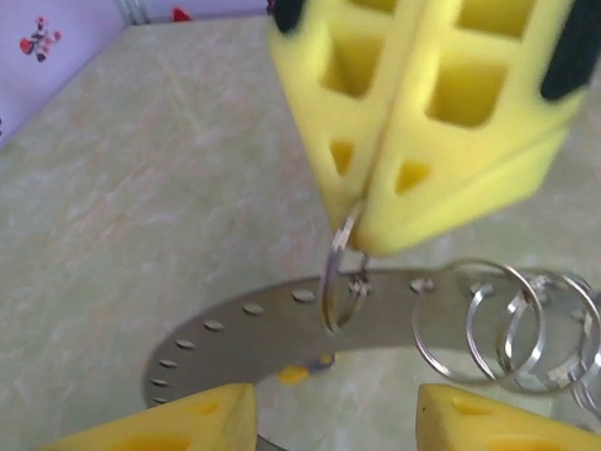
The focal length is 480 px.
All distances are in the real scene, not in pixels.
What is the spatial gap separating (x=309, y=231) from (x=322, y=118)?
0.31 metres

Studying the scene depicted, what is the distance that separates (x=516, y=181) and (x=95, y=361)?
1.145ft

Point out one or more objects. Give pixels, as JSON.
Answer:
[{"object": "thin wire ring", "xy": [341, 277]}]

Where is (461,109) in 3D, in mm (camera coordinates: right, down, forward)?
(26, -19, 78)

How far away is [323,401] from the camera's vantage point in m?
0.29

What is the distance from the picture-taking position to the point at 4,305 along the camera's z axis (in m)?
0.42

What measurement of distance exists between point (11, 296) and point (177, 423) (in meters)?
0.41

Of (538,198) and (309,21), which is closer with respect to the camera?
(309,21)

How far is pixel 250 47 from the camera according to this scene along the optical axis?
0.64 metres

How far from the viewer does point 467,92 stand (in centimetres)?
7.3

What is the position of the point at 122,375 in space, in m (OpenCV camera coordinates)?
(-0.123, 0.104, 0.340)

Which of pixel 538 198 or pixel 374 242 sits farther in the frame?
pixel 538 198

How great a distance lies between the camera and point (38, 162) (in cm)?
56.0

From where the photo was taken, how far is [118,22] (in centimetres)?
79.5

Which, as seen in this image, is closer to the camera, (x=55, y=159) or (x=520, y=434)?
(x=520, y=434)

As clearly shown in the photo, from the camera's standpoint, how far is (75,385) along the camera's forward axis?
0.34 meters

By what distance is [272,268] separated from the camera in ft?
1.22

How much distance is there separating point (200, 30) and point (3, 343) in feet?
1.66
